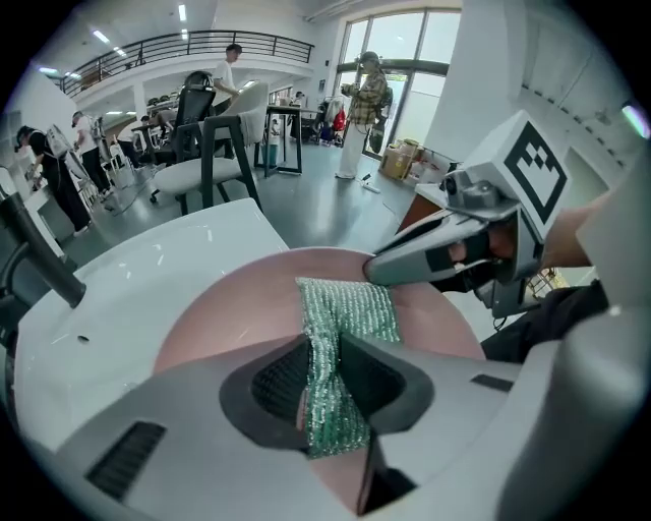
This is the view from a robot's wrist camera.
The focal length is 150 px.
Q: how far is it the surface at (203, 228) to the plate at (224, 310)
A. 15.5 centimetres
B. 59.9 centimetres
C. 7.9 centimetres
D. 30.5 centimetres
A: A. 15.5 centimetres
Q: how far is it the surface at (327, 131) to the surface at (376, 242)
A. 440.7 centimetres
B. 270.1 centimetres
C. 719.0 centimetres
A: A. 440.7 centimetres
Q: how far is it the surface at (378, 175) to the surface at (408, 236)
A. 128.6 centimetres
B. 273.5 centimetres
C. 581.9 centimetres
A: B. 273.5 centimetres
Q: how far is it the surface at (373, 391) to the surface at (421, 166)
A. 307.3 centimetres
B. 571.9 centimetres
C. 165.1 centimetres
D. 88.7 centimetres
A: A. 307.3 centimetres
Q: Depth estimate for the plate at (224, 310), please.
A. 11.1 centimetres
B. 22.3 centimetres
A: A. 11.1 centimetres
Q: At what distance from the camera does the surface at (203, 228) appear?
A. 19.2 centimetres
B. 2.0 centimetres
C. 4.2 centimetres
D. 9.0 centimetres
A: A. 19.2 centimetres
